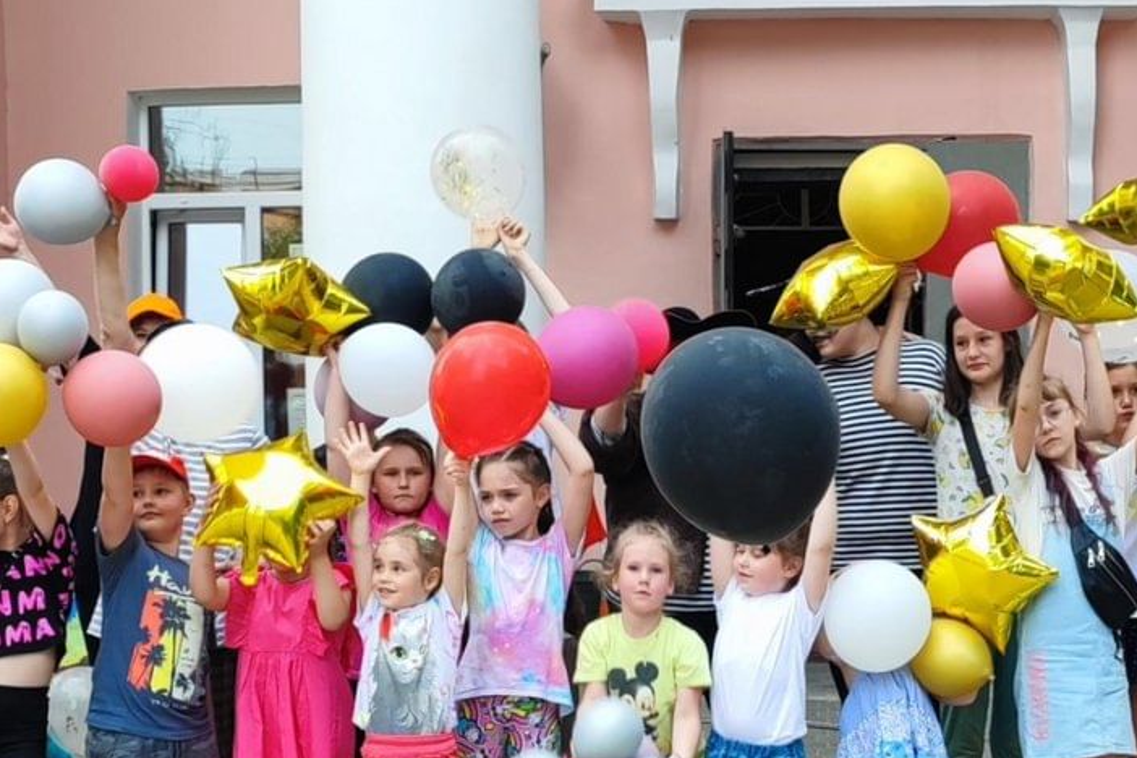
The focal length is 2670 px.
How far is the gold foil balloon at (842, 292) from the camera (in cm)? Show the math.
Edge pixels: (859, 244), (806, 334)
Physical size ≈ 26.1 cm
Apparent size = √((859 - 806)² + (334 - 244)²) = 104 px
Depth = focal length × physical size / apparent size = 2670 × 26.1 / 104 = 670.1 cm
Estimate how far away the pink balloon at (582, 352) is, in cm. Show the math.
Edge pixels: (588, 305), (588, 411)
Physical size ≈ 27.1 cm
Apparent size = 411 - 305 = 106 px
Depth = focal length × physical size / apparent size = 2670 × 27.1 / 106 = 682.6 cm
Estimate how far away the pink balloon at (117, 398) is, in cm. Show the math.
Edge pixels: (59, 393), (162, 393)
Physical size ≈ 25.4 cm
Apparent size = 162 - 59 = 103 px
Depth = focal length × physical size / apparent size = 2670 × 25.4 / 103 = 658.4 cm
